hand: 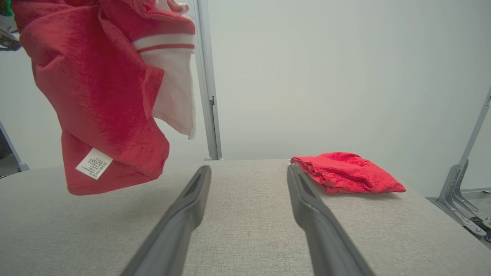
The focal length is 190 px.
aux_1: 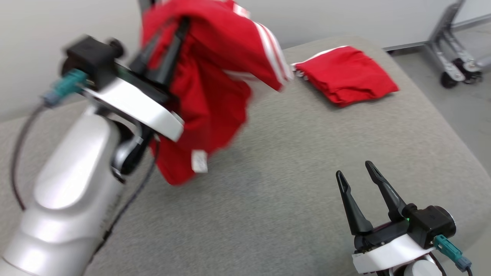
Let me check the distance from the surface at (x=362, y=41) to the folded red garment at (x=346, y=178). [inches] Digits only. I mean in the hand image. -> 21.5
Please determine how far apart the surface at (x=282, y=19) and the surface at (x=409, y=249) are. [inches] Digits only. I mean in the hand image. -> 27.4
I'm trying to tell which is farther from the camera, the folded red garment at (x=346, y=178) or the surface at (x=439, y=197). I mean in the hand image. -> surface at (x=439, y=197)
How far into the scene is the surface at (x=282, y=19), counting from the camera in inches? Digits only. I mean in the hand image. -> 24.5
